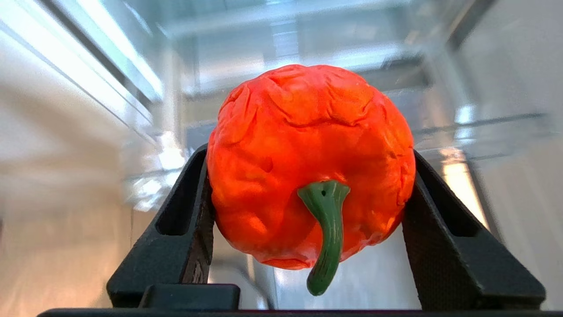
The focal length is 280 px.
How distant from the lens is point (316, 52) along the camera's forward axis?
512 mm

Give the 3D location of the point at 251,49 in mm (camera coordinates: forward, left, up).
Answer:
(505, 51, 193)

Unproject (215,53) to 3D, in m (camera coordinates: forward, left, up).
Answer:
(0.504, 0.115, 0.187)

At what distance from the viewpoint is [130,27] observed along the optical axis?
39.4 centimetres

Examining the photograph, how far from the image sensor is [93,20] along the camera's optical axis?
361 mm

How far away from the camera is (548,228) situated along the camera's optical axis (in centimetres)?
31.3

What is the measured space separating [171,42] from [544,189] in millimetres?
540

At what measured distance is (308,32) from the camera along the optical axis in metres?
0.51

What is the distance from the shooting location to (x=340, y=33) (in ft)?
1.64

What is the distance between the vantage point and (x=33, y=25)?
356 mm

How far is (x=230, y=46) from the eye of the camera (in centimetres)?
50.4

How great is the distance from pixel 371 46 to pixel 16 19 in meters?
0.51

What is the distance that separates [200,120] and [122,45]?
17.0 centimetres

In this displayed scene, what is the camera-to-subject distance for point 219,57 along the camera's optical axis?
1.665ft

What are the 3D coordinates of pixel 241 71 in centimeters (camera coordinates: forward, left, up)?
(51.1, 6.9, 15.7)

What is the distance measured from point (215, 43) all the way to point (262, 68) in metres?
0.09
